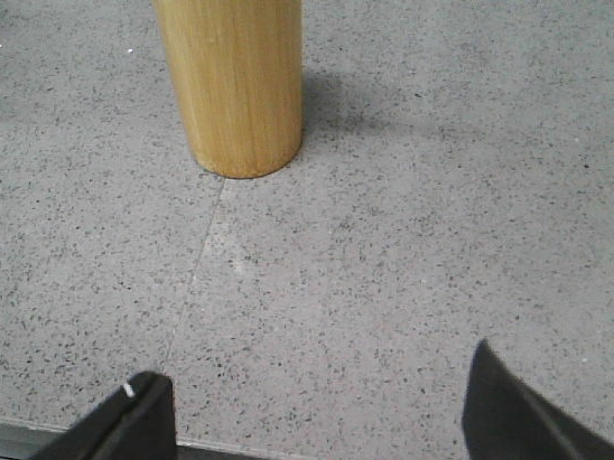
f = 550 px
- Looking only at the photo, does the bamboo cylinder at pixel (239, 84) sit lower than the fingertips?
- No.
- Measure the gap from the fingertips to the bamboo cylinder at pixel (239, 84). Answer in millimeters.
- I'd put it at 231mm.
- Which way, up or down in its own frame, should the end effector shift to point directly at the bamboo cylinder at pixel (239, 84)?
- The gripper should go up.
